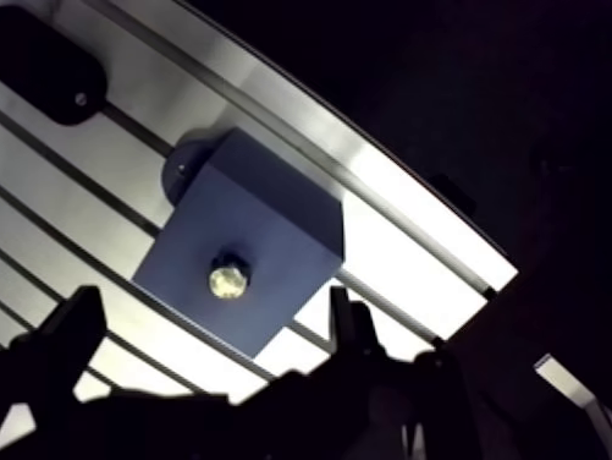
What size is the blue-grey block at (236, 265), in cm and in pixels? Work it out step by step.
True size ≈ 9.5 cm
Endpoints: (197, 323), (300, 173)
Apparent size = √((300 − 197)² + (323 − 173)²) = 182 px
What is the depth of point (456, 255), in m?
0.28
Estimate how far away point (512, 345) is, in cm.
145.3
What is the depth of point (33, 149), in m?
0.27
